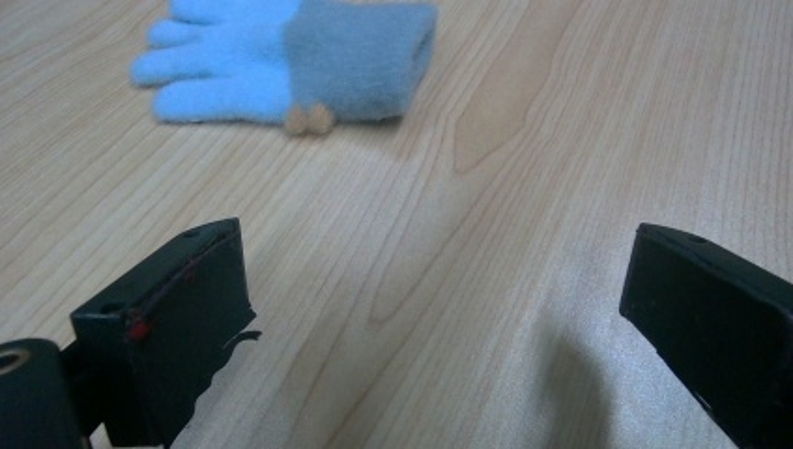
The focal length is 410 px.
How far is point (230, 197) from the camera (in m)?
0.142
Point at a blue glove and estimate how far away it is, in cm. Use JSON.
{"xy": [298, 64], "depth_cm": 15.5}
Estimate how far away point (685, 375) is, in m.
0.075
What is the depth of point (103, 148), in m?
0.158
